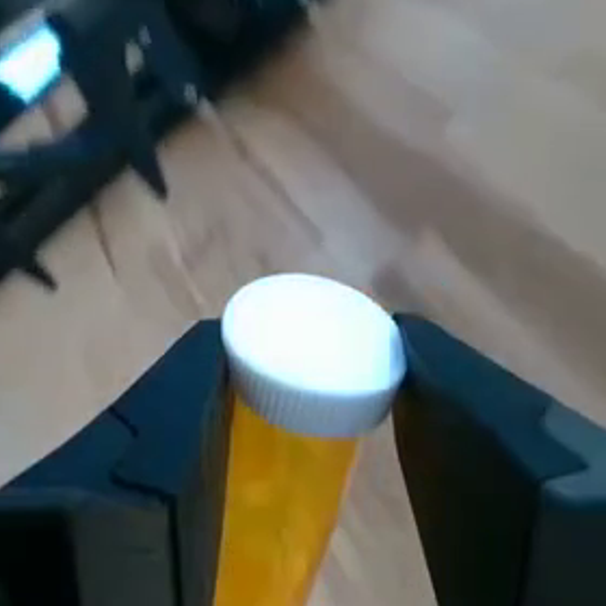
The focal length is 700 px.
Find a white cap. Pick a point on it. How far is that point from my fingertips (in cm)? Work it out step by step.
Where the fingertips would meet: pixel (316, 345), depth ≈ 10.9 cm
White cap: pixel (312, 340), depth ≈ 9.3 cm
Forward = object depth - fingertip depth = 9.3 - 10.9 = -1.6 cm
Right of the fingertips ≈ -0.2 cm
Down from the fingertips ≈ -0.3 cm
Straight-line distance = √(forward² + right² + down²) = √((-1.6)² + (-0.2)² + (-0.3)²) = 1.6 cm
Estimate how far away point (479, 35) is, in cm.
43.3
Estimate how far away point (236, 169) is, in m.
0.487
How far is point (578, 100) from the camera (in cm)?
37.4
